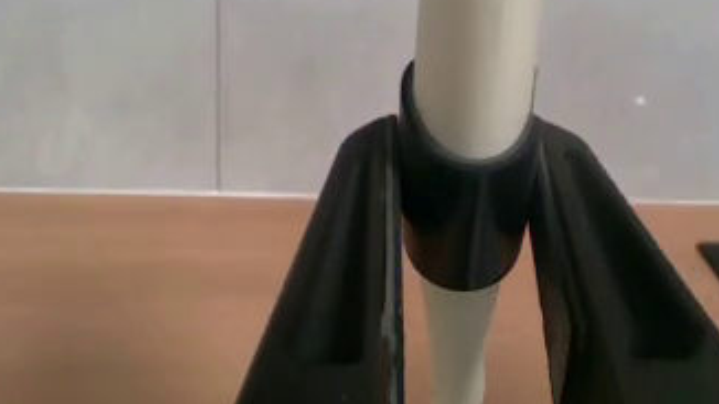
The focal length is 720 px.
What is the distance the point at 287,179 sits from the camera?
78.9 centimetres

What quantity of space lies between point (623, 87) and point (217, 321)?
0.491 m

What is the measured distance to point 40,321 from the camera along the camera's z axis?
1.886 ft

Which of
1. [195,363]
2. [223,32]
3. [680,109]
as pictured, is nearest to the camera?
[195,363]

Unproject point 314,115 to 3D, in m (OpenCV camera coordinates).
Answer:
(-0.046, -0.089, 0.744)

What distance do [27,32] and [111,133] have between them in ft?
0.408

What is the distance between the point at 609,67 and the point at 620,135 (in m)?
0.089

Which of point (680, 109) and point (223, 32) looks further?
point (680, 109)

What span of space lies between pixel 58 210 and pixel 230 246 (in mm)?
161

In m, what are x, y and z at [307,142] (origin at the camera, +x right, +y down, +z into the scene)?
(-0.054, -0.063, 0.765)

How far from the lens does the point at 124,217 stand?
686mm

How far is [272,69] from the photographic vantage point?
27.68 inches

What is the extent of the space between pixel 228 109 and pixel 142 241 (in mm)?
156

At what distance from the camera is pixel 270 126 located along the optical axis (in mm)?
746

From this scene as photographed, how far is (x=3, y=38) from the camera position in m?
0.649

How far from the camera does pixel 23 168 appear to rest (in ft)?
2.420

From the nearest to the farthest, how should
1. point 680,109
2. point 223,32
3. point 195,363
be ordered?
point 195,363
point 223,32
point 680,109

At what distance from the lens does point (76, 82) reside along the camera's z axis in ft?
2.253

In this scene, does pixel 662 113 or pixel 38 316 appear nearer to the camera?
pixel 38 316

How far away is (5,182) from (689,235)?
74.1 centimetres

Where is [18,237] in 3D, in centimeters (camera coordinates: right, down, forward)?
(-29.6, 3.0, 64.4)

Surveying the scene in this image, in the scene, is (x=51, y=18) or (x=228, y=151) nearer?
(x=51, y=18)

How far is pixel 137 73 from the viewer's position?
688 mm
